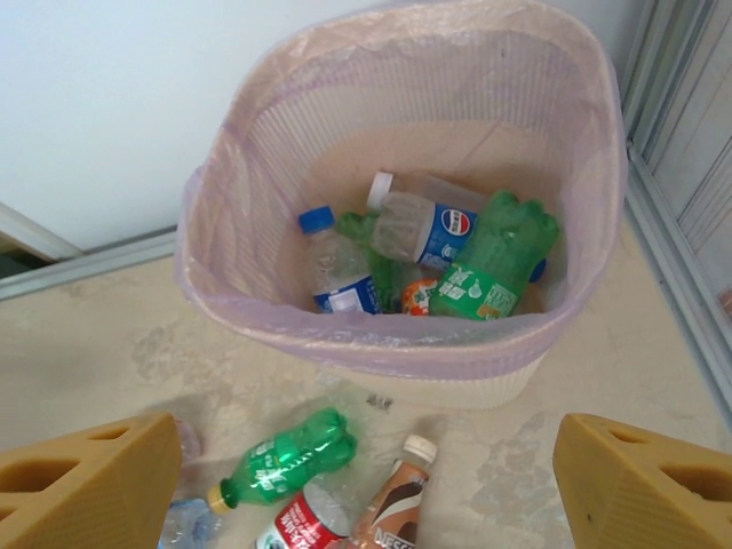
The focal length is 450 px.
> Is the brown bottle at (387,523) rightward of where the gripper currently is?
Yes.
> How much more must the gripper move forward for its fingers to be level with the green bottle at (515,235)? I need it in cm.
24.6 centimeters.
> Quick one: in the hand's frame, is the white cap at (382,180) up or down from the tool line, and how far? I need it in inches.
Down 1.9 inches.
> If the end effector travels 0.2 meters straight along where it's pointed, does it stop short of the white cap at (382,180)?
Yes.
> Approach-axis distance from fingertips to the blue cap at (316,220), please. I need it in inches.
12.1 inches.
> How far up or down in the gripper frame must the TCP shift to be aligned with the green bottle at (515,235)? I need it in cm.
Down 5.4 centimeters.
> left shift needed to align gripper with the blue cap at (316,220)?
Yes.
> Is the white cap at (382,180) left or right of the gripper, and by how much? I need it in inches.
Right 0.5 inches.
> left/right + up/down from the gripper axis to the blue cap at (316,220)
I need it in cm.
Left 4.6 centimeters, then down 6.6 centimeters.
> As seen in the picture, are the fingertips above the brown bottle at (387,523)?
Yes.
